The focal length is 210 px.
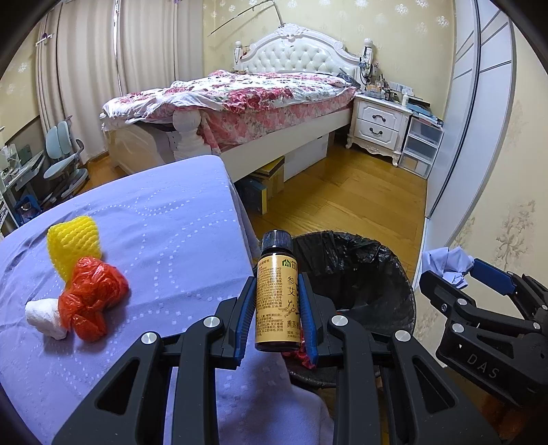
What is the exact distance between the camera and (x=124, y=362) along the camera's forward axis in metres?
0.047

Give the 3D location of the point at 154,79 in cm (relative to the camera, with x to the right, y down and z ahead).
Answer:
(-163.3, -203.0, 192.8)

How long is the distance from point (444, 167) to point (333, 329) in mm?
1512

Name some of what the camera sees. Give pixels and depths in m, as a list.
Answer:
- bottle [276, 294]: 0.100 m
- tabletop [154, 219]: 0.213 m

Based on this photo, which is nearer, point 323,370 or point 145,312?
point 145,312

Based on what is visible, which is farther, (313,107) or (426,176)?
(426,176)

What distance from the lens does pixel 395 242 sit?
0.987 meters

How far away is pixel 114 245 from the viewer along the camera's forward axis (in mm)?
185

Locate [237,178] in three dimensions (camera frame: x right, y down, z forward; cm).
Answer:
(-17.1, -23.2, 91.7)

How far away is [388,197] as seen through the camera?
1285 millimetres

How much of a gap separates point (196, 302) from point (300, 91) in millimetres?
1159

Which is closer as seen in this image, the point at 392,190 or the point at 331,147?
the point at 392,190

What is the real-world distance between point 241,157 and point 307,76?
114.3 cm

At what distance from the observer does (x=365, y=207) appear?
1.195m

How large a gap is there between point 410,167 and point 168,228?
200.2 cm

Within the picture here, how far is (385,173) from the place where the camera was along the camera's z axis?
151.9cm

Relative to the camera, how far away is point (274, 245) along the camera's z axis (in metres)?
0.120

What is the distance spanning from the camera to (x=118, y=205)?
0.237 metres
